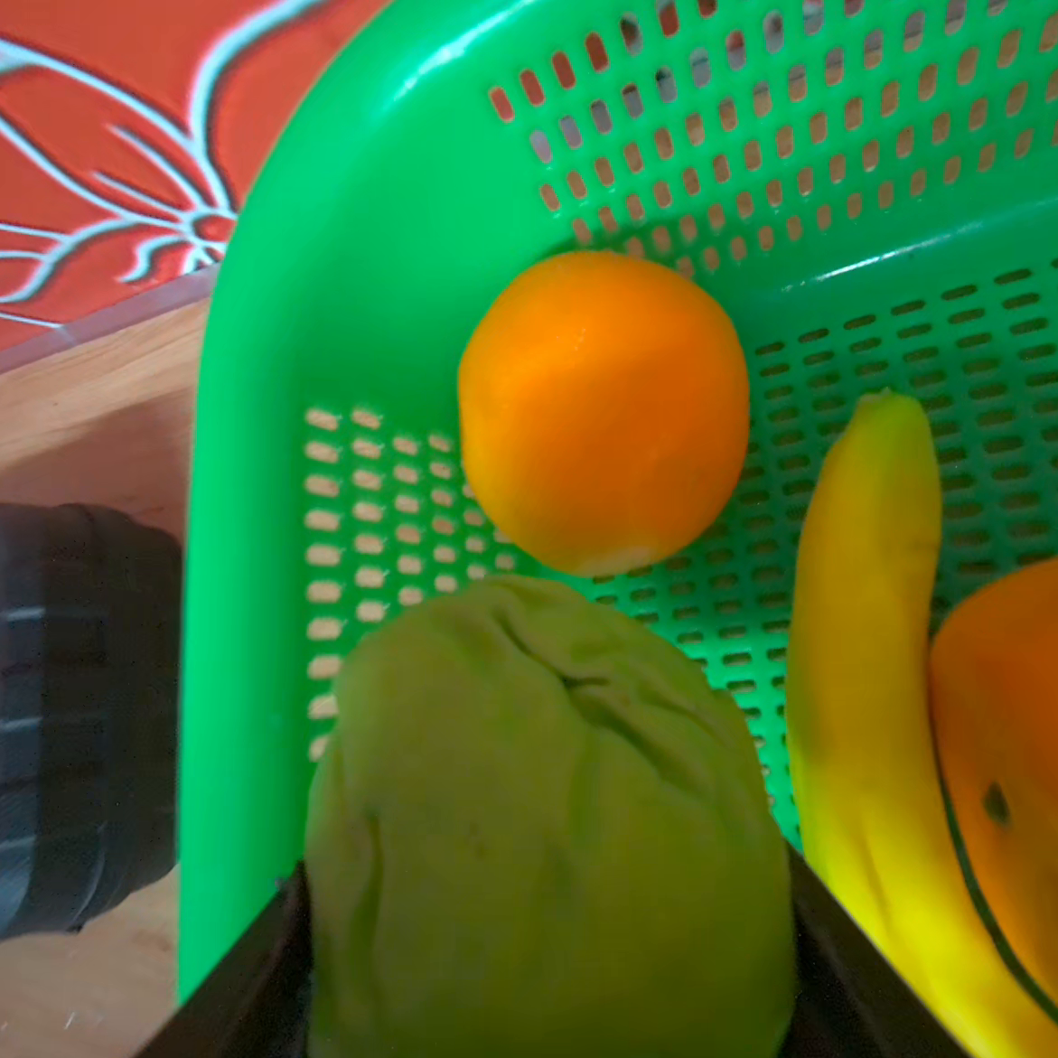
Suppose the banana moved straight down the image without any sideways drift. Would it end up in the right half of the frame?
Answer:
yes
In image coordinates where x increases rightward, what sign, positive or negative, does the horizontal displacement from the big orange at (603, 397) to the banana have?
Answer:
positive
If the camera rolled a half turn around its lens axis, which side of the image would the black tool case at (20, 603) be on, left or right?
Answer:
right
